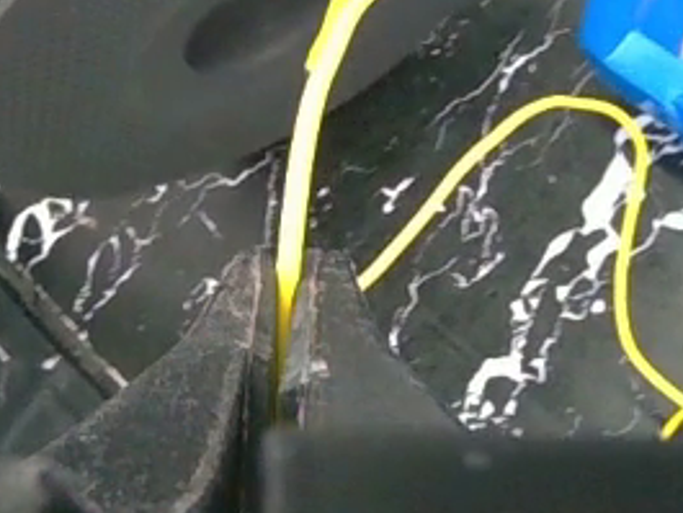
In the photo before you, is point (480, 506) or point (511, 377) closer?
point (480, 506)

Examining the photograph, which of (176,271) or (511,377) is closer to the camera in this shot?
(511,377)

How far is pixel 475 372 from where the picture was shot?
0.409 metres

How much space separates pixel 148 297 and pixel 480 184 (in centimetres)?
14.9

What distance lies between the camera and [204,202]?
474 millimetres

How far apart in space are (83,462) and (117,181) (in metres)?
0.310

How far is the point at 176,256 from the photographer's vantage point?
1.551 ft

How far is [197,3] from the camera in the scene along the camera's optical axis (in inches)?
12.20

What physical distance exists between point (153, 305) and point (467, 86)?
0.158m

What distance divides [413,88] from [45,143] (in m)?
0.168

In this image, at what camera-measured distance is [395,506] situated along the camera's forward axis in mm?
33

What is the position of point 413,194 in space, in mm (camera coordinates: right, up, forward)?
(28, 25, 436)

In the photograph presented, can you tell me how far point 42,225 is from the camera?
505 millimetres

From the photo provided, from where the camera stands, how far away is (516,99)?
1.407ft

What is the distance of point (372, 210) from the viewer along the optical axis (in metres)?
0.442

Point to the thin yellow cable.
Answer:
[318,106]

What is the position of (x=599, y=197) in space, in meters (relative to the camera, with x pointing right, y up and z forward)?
(0.094, 0.022, 0.406)
